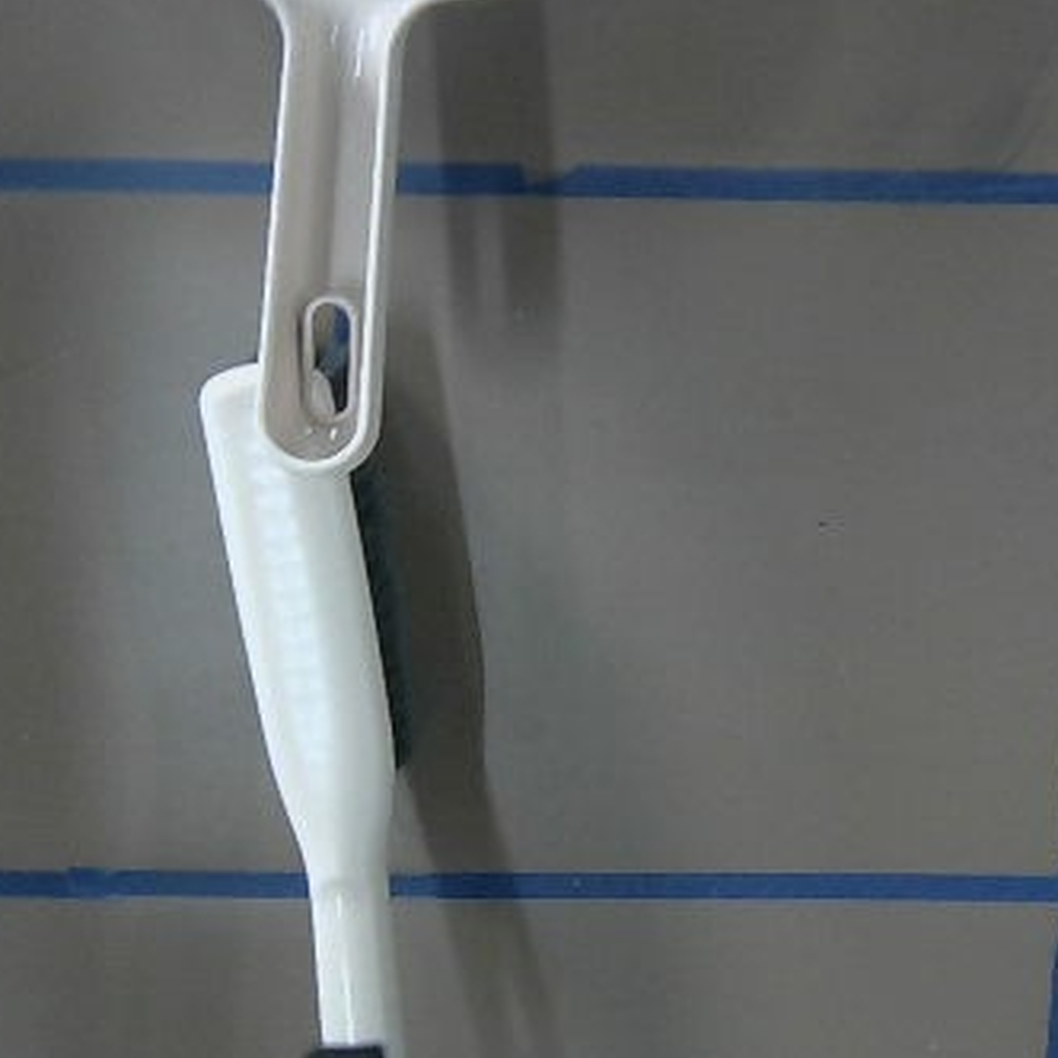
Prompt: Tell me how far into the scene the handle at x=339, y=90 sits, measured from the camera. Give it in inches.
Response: 15.2in

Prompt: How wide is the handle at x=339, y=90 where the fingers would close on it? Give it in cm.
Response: 2.9cm

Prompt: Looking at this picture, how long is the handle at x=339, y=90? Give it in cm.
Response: 12.0cm

